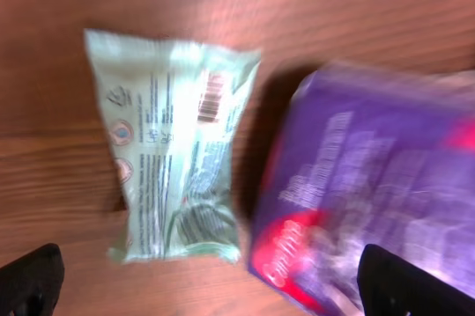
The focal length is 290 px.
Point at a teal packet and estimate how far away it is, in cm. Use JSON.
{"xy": [175, 84], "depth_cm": 13.9}
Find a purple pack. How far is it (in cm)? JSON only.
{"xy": [375, 174], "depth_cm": 11.4}
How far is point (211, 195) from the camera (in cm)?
16.2
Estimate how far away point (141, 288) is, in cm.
21.5
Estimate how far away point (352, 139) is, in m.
0.117
